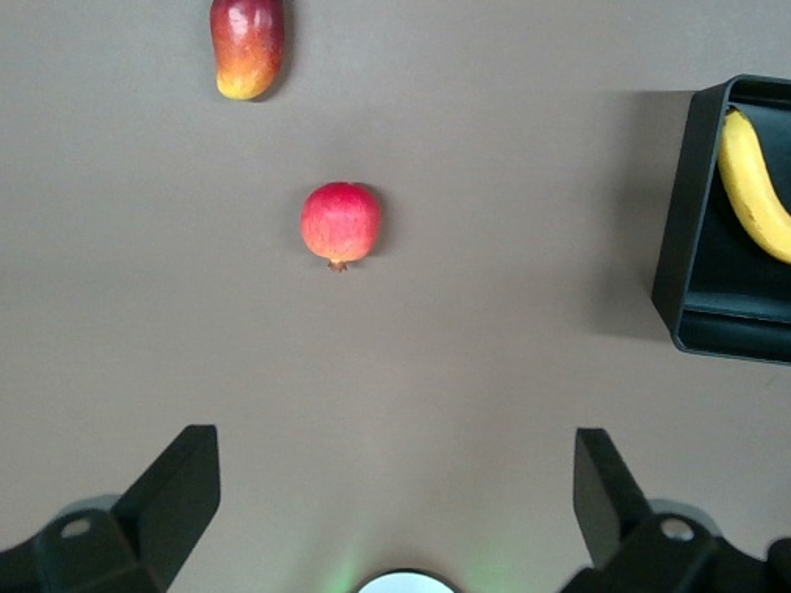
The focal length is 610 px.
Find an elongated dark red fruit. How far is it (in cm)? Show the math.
Location: (247, 10)
Edges: (211, 31), (283, 31)
Size in pixels = 283 − 211 = 72 px
True size ≈ 6.4 cm
Depth = focal length × true size ÷ size in pixels = 610 × 6.4 ÷ 72 = 54.2 cm
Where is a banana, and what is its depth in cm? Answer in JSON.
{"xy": [780, 236], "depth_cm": 54.6}
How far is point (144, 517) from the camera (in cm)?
11.5
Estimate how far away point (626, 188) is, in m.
0.610
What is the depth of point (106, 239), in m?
0.653
